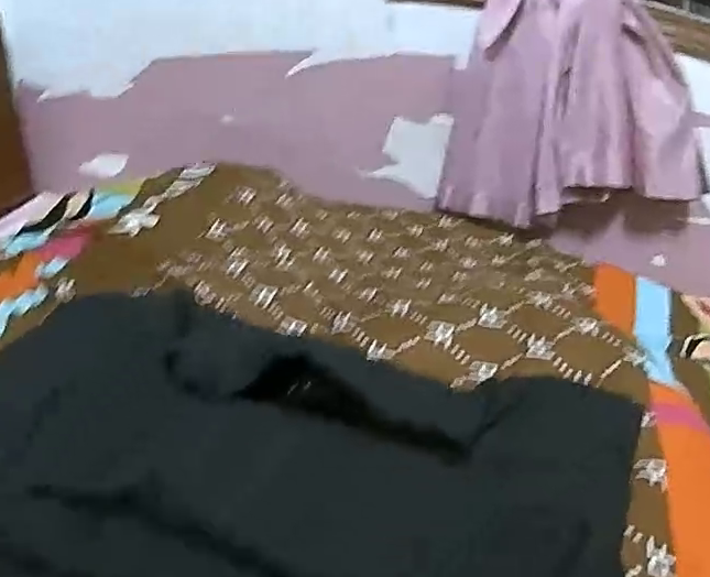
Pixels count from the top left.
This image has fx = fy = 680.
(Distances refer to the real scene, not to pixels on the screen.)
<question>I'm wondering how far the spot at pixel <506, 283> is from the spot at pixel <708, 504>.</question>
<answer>About 385 mm</answer>
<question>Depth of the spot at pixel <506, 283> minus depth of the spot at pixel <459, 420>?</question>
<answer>About 346 mm</answer>
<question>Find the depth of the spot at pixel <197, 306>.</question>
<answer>About 572 mm</answer>
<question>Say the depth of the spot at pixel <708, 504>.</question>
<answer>About 441 mm</answer>
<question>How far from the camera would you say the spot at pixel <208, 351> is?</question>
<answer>About 489 mm</answer>
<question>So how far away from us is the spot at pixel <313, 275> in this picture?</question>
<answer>About 802 mm</answer>
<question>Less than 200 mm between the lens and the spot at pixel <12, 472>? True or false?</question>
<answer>False</answer>
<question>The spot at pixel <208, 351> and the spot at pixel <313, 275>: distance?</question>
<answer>About 324 mm</answer>
